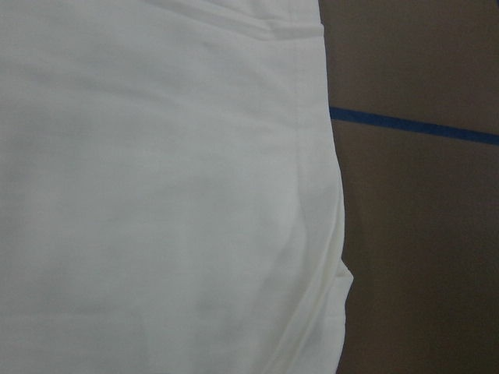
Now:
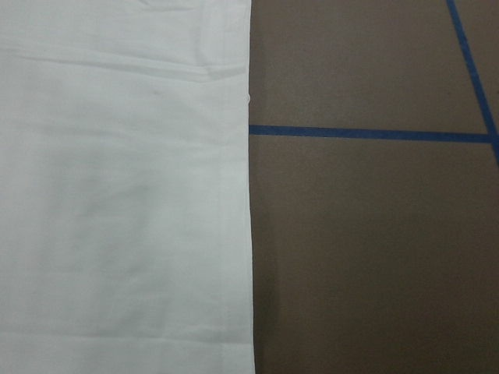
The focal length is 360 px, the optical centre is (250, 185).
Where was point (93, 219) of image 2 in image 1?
[132, 224]
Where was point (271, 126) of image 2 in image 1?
[351, 110]
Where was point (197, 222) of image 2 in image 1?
[278, 233]
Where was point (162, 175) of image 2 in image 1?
[226, 164]
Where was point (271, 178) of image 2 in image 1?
[359, 177]
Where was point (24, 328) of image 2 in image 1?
out of view
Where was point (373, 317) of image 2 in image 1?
[483, 357]
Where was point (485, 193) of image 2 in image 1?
out of view
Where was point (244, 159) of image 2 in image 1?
[327, 150]
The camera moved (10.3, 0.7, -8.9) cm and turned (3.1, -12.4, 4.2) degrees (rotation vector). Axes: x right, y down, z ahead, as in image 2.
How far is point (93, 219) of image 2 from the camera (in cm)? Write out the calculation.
Match in image 1: (132, 224)
Lens distortion: small
Corrected for the turn = (132, 224) rotated by (-3.1, 12.4, -4.2) degrees = (217, 247)
Parallax in x = 217 - 93 = 124 px
Pixels from centre = 217 - 250 = -33 px
Depth = (focal length * move right - pixels from centre * move ahead) / parallax = (360 * 10.3 - (-33) * (-8.9)) / 124 = (3708 - 293.7) / 124 = 3414.3 / 124 = 27.5 cm
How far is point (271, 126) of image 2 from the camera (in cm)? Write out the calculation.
Match in image 1: (351, 110)
Lens distortion: small
Corrected for the turn = (351, 110) rotated by (-3.1, 12.4, -4.2) degrees = (434, 114)
Parallax in x = 434 - 271 = 163 px
Pixels from centre = 434 - 250 = 184 px
Depth = (focal length * move right - pixels from centre * move ahead) / parallax = (360 * 10.3 - 184 * (-8.9)) / 163 = (3708 - (-1637.6)) / 163 = 5345.6 / 163 = 32.8 cm
